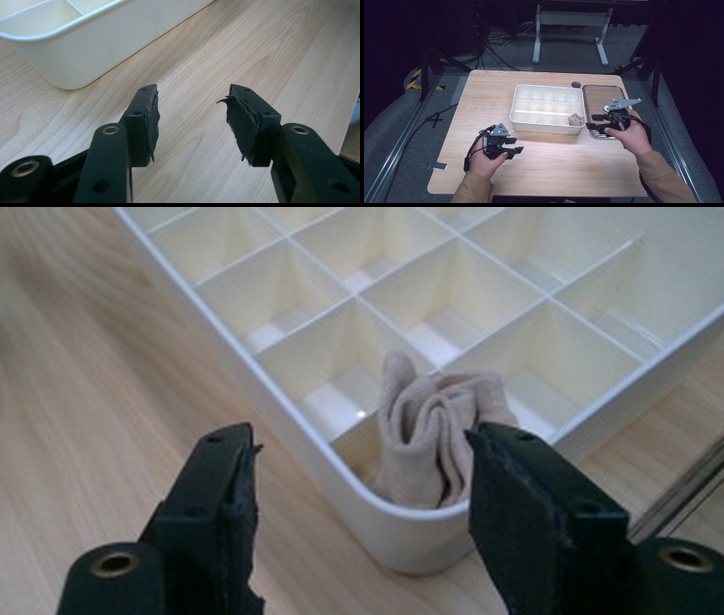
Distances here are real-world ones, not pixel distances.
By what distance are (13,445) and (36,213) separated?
0.213m

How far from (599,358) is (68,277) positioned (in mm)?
321

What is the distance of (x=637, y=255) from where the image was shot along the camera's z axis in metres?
0.276

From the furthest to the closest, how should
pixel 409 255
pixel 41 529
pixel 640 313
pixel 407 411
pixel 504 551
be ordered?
pixel 409 255, pixel 640 313, pixel 41 529, pixel 407 411, pixel 504 551

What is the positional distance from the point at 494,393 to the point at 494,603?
3.38 inches

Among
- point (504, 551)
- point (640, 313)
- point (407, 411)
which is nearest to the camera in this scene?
point (504, 551)

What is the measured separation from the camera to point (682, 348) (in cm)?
20.3

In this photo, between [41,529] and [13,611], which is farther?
[41,529]

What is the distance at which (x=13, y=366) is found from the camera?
306 mm

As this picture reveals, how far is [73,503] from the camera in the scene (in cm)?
25.3

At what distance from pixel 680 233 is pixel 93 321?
0.314 m

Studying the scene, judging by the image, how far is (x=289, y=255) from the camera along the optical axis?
28.7cm

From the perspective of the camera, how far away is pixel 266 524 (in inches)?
9.61

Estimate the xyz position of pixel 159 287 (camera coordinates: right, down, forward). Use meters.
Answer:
(-0.128, -0.077, 0.336)

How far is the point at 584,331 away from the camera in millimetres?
241

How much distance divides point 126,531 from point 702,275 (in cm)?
28.6

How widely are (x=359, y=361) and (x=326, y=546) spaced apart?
101 mm

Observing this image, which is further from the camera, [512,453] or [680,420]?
[680,420]

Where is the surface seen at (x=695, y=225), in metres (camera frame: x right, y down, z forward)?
(0.143, -0.080, 0.249)

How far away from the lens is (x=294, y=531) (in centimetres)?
24.2

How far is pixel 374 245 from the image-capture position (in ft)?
1.071

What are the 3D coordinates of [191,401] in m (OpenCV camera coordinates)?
(-0.091, -0.005, 0.285)
